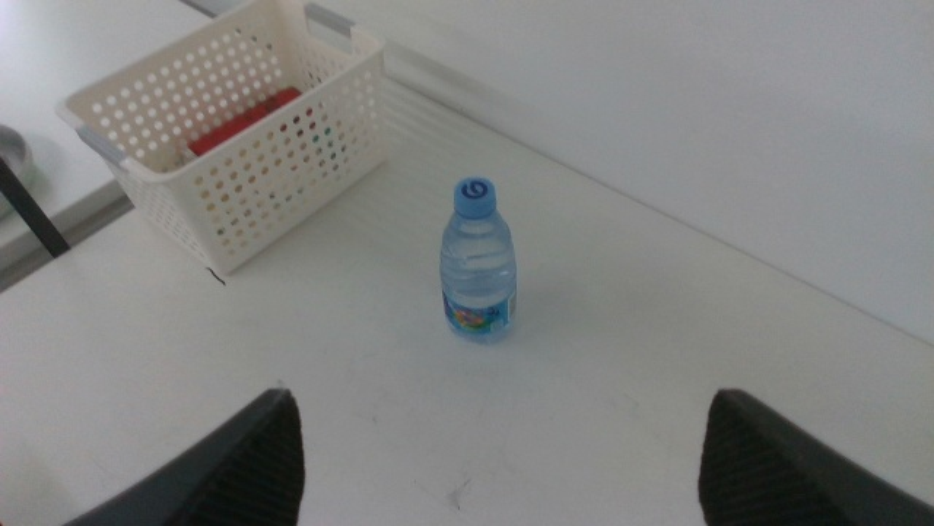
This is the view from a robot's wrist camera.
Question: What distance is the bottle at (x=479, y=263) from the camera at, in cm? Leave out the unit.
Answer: 50.4

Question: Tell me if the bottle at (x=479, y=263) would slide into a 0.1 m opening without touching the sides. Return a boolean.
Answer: true

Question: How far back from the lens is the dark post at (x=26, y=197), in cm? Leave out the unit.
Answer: 60.6

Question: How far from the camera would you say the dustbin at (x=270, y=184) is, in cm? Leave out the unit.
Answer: 61.7

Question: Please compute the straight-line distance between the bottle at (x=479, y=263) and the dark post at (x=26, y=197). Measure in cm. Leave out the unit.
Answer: 42.8

